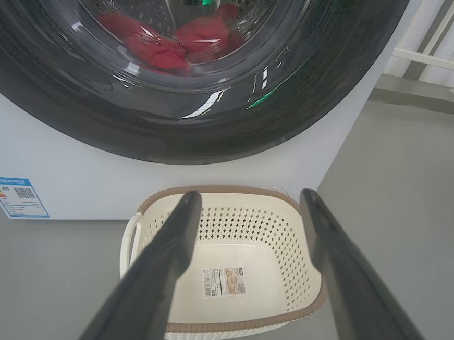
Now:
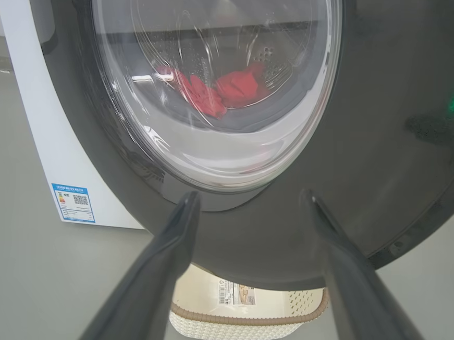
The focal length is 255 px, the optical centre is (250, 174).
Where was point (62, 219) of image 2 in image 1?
[9, 216]
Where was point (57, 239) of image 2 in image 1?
[6, 240]
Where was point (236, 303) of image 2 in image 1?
[224, 294]
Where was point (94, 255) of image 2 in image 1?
[53, 256]
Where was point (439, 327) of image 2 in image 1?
[438, 294]
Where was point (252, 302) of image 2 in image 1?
[242, 291]
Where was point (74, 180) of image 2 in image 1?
[11, 170]
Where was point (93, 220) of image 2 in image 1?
[46, 214]
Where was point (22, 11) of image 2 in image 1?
out of view
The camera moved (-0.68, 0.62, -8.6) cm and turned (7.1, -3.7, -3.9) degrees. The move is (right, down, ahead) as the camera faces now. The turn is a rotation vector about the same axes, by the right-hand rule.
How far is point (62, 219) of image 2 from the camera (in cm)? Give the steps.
Match in image 1: (9, 216)
Lens distortion: too large to triangulate
Depth ≈ 57.0 cm
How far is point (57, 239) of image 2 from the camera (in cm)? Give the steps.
Match in image 1: (6, 240)
Lens distortion: too large to triangulate
Depth ≈ 56.4 cm
